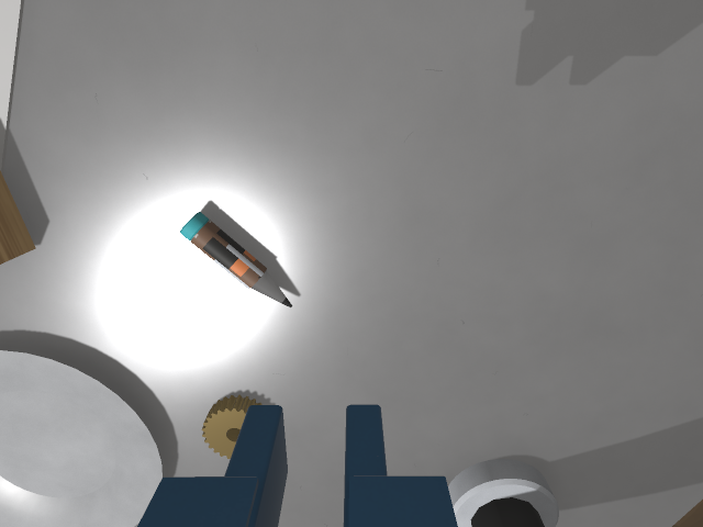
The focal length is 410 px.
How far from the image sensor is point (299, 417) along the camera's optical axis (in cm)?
32.8

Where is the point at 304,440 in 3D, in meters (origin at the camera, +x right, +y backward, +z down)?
(-0.038, -0.336, 0.146)

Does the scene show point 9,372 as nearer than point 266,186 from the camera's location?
No

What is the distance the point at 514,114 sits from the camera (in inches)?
9.58

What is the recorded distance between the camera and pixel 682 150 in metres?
0.250

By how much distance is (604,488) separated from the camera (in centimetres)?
35.1

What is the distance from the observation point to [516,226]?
0.268 m

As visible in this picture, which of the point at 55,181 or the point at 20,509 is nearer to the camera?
the point at 55,181

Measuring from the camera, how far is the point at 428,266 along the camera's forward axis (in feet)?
0.915

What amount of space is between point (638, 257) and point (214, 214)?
0.931 feet

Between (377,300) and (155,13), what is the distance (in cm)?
21.7

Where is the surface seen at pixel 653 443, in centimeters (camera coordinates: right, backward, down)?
(24.5, -33.2, 14.6)

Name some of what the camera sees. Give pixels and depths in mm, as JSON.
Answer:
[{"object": "gear", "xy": [224, 423], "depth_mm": 311}, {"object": "plate", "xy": [69, 449], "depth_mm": 335}, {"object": "marker", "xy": [232, 257], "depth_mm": 260}]

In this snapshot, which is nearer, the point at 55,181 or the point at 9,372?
the point at 55,181

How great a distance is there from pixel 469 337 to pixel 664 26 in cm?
21.6

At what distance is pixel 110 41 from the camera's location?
23.2cm

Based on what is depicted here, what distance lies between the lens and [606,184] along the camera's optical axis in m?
0.258

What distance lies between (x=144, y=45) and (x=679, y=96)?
1.016ft
